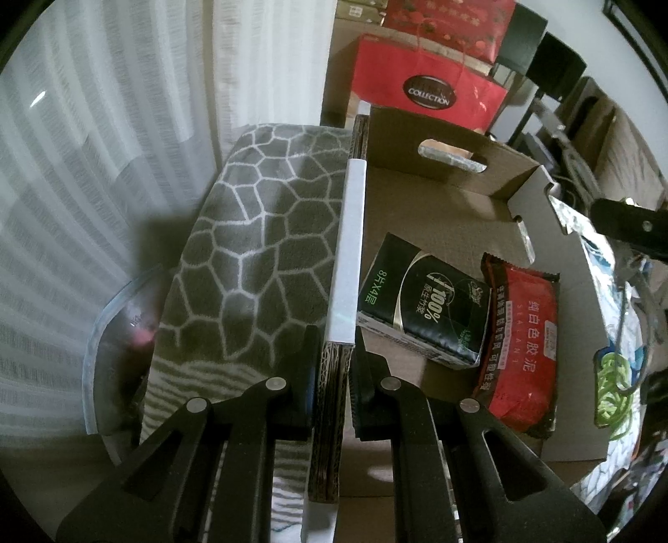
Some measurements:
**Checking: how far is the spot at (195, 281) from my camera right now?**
149 millimeters

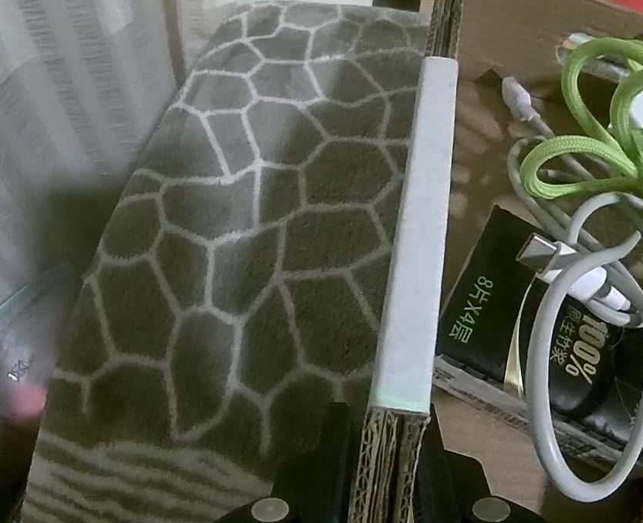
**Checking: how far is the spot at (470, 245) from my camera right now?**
157 millimeters

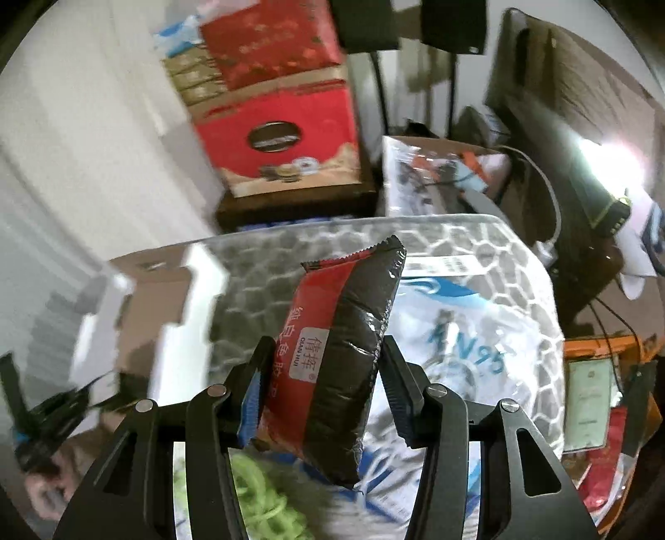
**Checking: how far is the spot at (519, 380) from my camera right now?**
146 millimeters

